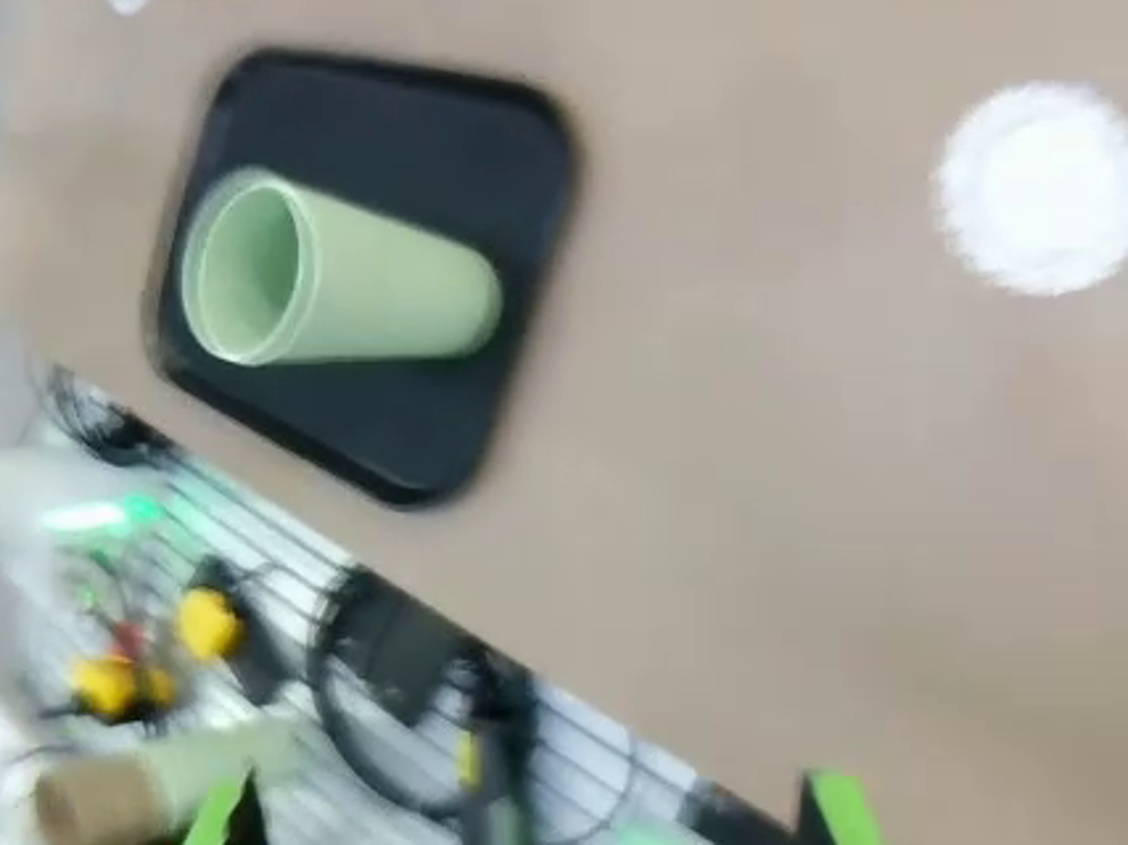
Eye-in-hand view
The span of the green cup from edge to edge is 0.076 meters.
